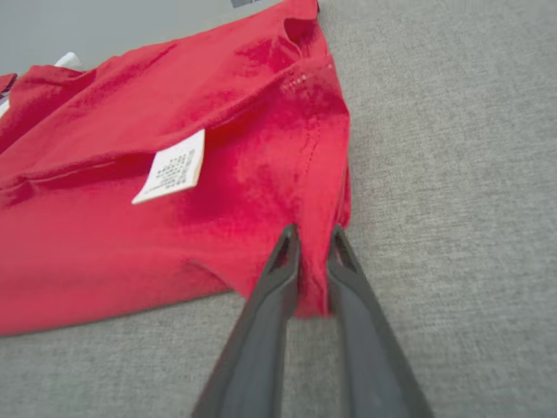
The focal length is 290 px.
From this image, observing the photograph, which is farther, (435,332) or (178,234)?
(178,234)

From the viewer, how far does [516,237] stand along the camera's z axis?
0.290ft

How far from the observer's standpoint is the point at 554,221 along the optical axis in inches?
3.41

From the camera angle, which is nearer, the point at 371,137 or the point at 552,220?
the point at 552,220

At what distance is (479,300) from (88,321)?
0.151m

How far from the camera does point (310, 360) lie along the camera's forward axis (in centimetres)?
9.2

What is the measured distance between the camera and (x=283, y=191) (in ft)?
0.390

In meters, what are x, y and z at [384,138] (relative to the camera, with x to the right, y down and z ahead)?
(0.047, -0.031, 0.124)

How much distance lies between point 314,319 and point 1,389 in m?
0.145

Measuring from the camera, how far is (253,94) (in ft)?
0.455

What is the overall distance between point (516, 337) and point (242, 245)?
95 millimetres

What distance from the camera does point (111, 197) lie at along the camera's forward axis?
15.5 centimetres

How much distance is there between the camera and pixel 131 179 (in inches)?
6.18

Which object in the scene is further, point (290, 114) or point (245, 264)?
point (290, 114)

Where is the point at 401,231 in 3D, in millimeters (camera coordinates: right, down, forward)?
(45, 8, 102)

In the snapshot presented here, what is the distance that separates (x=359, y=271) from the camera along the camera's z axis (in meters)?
0.078

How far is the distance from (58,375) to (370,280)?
0.132 meters

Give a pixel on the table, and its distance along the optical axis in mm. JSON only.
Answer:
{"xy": [510, 175], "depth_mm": 99}

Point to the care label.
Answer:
[172,168]
